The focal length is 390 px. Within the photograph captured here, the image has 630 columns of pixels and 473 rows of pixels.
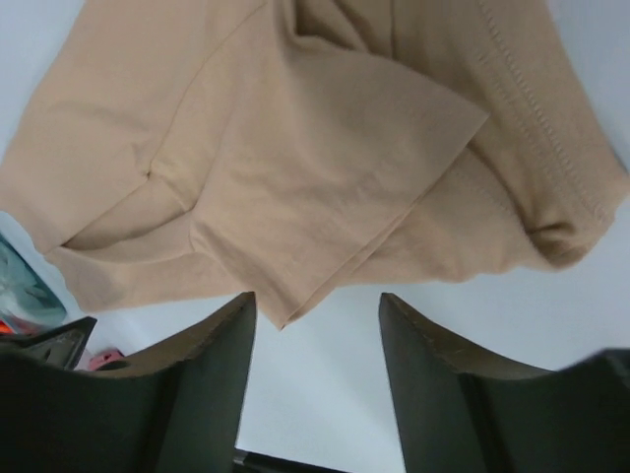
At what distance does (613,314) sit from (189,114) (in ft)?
0.840

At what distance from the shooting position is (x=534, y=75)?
13.9cm

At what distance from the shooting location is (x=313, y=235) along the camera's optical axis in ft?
0.739

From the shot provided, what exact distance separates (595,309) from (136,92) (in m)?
0.296

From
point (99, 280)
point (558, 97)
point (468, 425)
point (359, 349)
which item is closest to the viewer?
point (468, 425)

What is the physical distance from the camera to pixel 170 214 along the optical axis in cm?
33.2

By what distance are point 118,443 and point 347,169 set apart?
15.9 centimetres

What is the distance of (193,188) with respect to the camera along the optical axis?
28.3cm

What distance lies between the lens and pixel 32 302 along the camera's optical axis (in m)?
0.647

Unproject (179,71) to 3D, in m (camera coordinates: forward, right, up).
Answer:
(0.225, -0.082, 0.099)

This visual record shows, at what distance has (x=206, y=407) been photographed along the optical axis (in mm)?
85

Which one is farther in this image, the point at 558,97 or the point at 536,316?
the point at 536,316

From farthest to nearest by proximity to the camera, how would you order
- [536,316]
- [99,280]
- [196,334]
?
1. [99,280]
2. [536,316]
3. [196,334]

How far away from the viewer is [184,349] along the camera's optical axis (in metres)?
0.082

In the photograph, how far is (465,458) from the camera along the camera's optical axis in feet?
0.213

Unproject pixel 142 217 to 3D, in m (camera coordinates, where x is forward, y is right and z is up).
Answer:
(0.360, -0.167, 0.021)

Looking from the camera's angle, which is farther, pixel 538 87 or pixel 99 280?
pixel 99 280

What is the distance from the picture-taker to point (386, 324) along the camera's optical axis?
13.3cm

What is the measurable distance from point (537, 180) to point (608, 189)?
2.5 cm

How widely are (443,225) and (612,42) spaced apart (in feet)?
0.296

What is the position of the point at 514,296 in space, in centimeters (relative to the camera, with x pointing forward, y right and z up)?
(20.4, 10.4, -3.0)

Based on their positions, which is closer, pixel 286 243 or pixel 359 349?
pixel 286 243

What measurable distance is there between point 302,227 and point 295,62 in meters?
0.090
